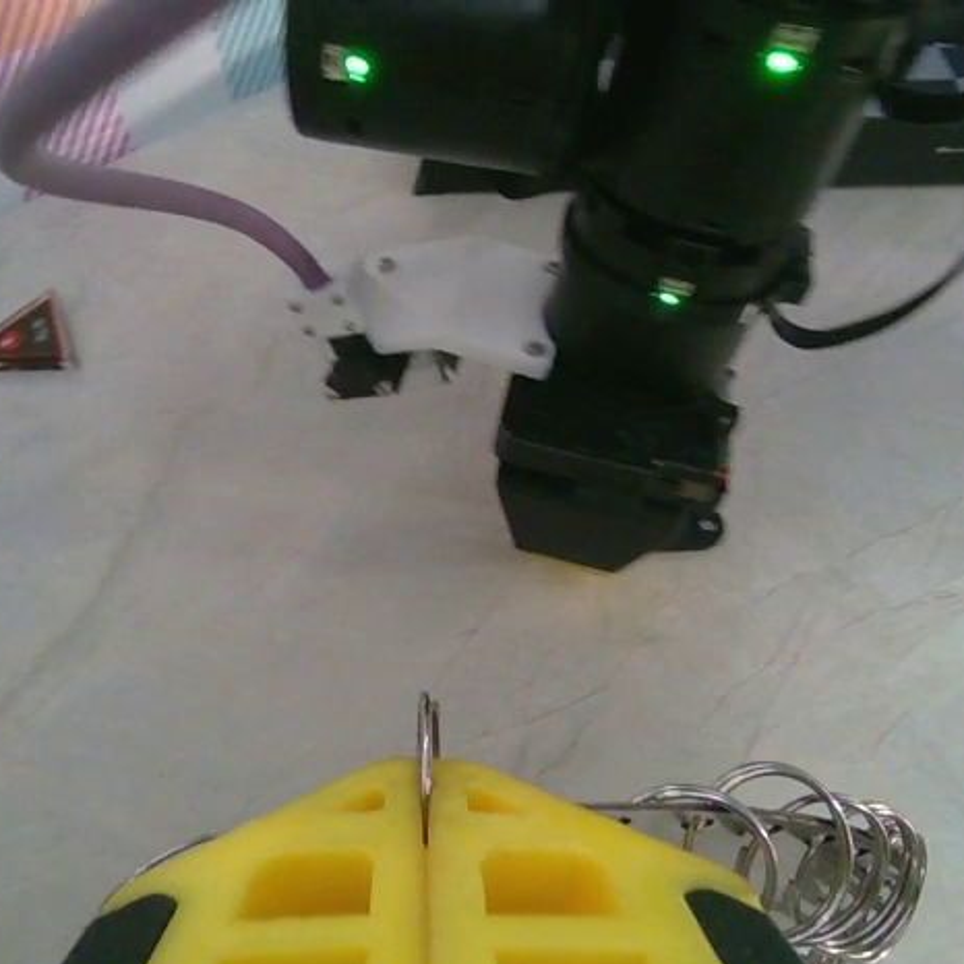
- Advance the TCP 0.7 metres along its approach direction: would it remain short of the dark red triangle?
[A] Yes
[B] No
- [B] No
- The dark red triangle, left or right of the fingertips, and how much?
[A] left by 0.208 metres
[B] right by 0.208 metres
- [A] left by 0.208 metres
